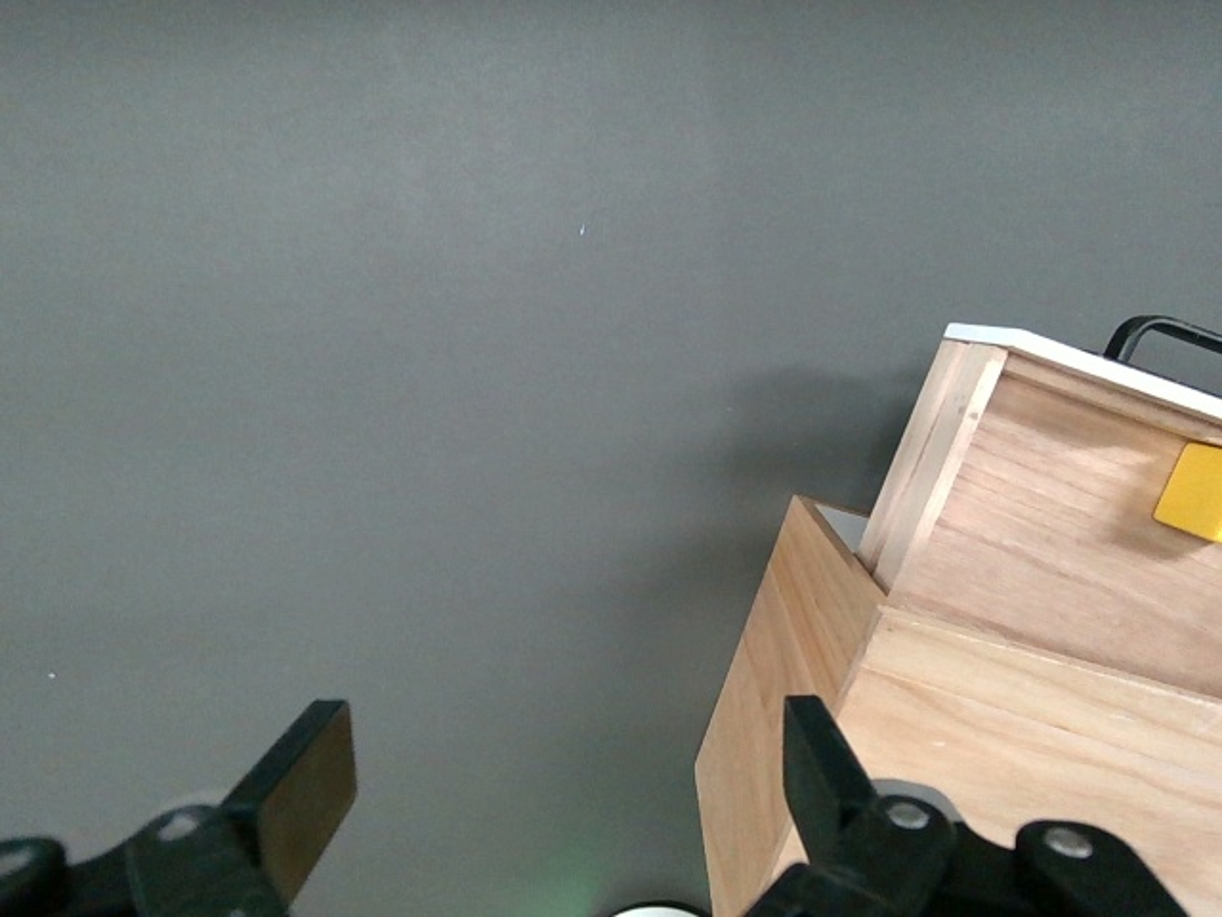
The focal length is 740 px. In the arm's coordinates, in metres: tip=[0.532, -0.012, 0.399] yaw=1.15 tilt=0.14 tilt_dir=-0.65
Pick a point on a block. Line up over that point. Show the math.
Block: pixel (1190, 507)
Where the gripper would land: (620, 426)
Error right in the picture ≈ 0.331 m
Error up in the picture ≈ -0.026 m
Picture right, in the arm's axes = (cos(yaw), sin(yaw)) = (cos(1.15), sin(1.15)) = (0.408, 0.913)
Picture up, in the arm's axes = (-sin(yaw), cos(yaw)) = (-0.913, 0.408)
Move = error right × picture right + error up × picture up = 0.331 × (0.408, 0.913) + (-0.026) × (-0.913, 0.408) = (0.159, 0.292) m
Target = tip + move = (0.532, -0.012) + (0.159, 0.292) = (0.691, 0.280) m
Distance to move = √(0.159² + 0.292²) = 0.332 m
Lined up before the move (within 0.02 m)? 0.332 ≥ 0.02, so no
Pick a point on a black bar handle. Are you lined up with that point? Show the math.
Black bar handle: pixel (1121, 344)
Where the gripper would land: (620, 426)
Error right in the picture ≈ 0.270 m
Error up in the picture ≈ 0.068 m
Picture right, in the arm's axes = (cos(yaw), sin(yaw)) = (cos(1.15), sin(1.15)) = (0.408, 0.913)
Picture up, in the arm's axes = (-sin(yaw), cos(yaw)) = (-0.913, 0.408)
Move = error right × picture right + error up × picture up = 0.270 × (0.408, 0.913) + 0.068 × (-0.913, 0.408) = (0.048, 0.274) m
Target = tip + move = (0.532, -0.012) + (0.048, 0.274) = (0.580, 0.262) m
Distance to move = √(0.048² + 0.274²) = 0.278 m
Lined up (within 0.02 m)? 0.278 ≥ 0.02, so no
